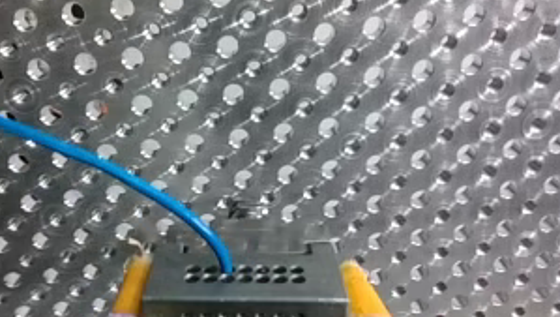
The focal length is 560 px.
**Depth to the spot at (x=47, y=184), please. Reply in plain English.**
The spot at (x=47, y=184) sits about 254mm away.

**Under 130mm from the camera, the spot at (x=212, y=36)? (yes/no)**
no

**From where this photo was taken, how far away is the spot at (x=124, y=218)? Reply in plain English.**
That's 261mm.

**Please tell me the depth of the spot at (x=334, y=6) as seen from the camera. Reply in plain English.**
234mm or so.

